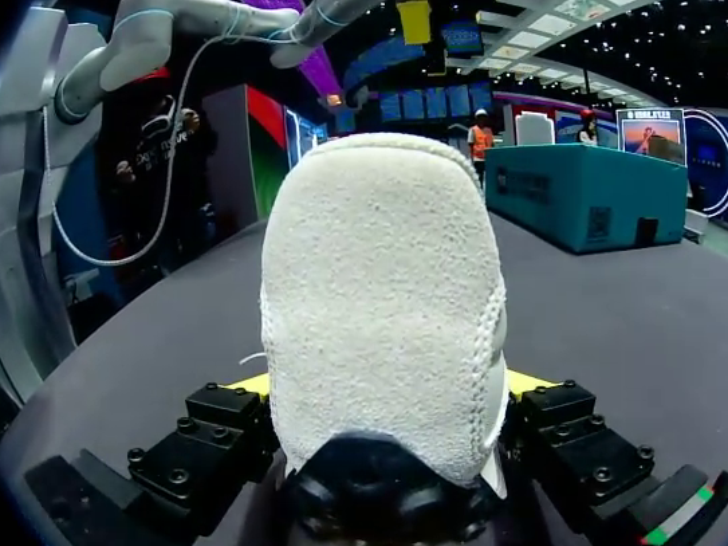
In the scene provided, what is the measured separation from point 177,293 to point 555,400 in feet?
1.359

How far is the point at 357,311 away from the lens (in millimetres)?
62

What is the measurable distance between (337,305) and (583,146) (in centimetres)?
34.4

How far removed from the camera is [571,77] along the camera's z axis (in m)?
4.389

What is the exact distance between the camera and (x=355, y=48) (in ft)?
16.592

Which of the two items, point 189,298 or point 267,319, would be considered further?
point 189,298

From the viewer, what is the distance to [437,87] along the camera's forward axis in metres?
5.367

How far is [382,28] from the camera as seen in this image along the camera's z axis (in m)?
4.772

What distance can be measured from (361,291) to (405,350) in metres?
0.016

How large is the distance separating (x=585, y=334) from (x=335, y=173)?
0.655 ft

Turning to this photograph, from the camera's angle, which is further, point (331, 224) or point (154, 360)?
point (154, 360)

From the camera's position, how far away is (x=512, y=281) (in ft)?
0.832

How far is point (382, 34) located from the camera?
4.860 m

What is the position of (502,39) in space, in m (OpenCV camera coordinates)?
(2.966, -5.322, 4.237)

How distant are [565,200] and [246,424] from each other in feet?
1.302

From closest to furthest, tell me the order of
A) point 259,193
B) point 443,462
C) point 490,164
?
point 443,462, point 490,164, point 259,193

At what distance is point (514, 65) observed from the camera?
4738mm

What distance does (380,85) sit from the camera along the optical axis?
17.788 feet

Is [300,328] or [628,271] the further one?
[628,271]

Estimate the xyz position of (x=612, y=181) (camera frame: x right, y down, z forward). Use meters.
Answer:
(0.306, -0.114, 0.240)

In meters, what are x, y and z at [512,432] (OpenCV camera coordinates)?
(0.047, 0.053, 0.073)

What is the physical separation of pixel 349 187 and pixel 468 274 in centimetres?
3.3

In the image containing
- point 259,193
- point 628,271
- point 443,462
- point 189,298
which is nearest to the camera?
point 443,462
